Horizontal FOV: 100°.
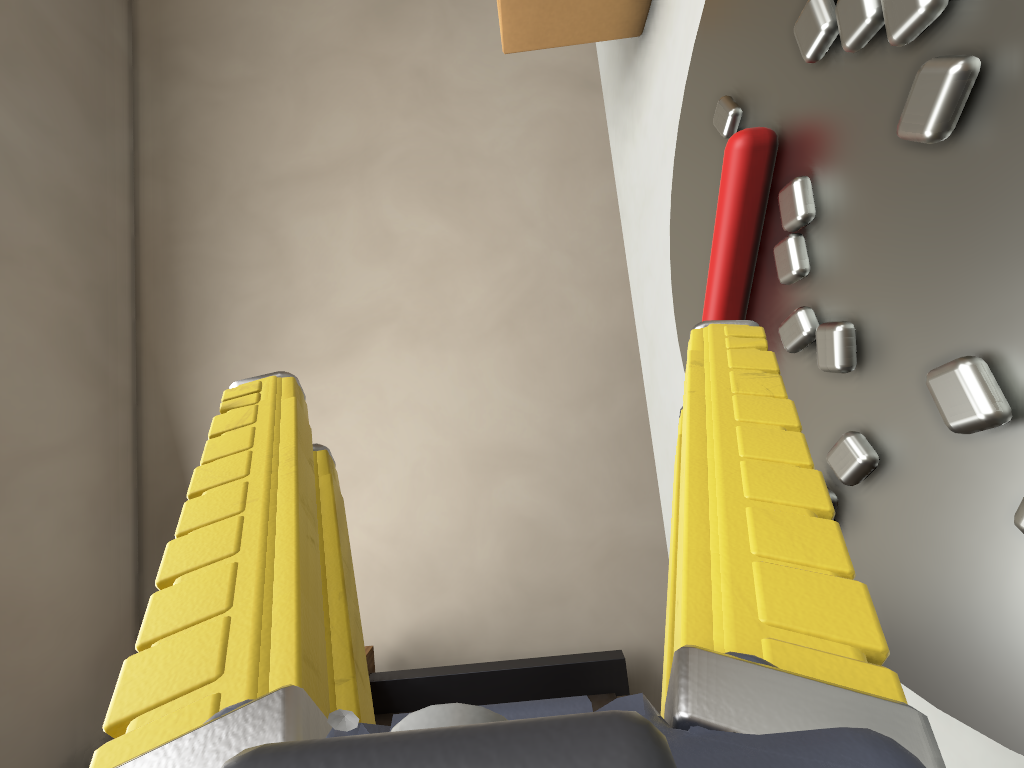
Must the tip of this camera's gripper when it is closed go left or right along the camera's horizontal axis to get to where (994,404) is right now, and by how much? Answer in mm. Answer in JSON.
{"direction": "right", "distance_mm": 166}

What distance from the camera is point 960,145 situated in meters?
0.151

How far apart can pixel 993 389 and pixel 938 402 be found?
16 mm

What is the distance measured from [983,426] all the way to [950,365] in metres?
0.023

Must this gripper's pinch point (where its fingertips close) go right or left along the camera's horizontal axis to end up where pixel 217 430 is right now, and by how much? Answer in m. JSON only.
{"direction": "left", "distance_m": 0.070}

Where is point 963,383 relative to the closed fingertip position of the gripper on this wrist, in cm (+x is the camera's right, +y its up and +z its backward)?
(16.2, 0.6, -0.3)

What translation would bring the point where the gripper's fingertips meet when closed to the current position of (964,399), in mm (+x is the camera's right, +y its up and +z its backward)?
(163, 0, -3)

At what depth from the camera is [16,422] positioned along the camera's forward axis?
1188 millimetres

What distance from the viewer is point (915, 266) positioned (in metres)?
0.173

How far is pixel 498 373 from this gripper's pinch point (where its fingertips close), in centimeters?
137.5

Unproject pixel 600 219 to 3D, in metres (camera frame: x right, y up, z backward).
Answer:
(0.323, 0.600, -1.565)

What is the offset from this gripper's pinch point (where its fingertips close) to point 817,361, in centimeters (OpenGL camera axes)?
(16.3, 1.8, -7.6)

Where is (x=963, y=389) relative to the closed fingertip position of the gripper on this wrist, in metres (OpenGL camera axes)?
(0.162, 0.004, -0.003)

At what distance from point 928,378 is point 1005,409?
2.4 centimetres

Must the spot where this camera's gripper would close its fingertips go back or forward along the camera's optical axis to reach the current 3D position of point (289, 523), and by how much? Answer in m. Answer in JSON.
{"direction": "back", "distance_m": 0.065}

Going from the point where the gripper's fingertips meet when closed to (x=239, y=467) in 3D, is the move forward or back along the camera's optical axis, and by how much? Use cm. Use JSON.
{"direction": "back", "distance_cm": 5.2}

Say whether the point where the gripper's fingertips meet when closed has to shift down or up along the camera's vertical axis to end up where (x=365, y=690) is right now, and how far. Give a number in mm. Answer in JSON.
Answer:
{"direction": "down", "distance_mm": 58}

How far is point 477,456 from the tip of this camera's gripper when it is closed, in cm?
137.3

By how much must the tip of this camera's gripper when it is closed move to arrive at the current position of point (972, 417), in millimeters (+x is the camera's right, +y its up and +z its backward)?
(163, -6, -1)

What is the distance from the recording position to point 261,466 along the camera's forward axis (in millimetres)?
95
